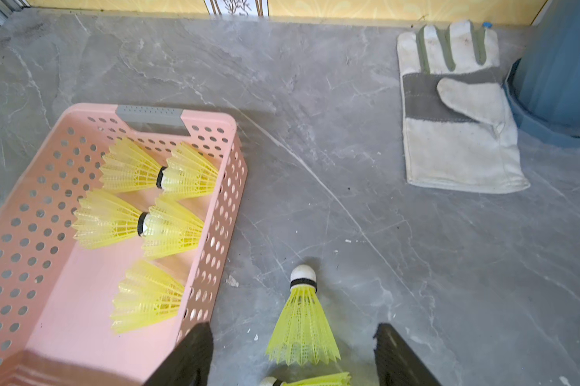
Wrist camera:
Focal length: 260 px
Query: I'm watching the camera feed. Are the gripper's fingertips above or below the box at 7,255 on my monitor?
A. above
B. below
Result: B
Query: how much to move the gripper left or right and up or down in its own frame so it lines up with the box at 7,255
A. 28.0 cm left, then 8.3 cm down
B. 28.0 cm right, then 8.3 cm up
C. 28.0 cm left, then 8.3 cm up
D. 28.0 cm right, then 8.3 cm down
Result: A
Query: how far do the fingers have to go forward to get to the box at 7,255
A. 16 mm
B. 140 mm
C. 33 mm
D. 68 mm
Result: B
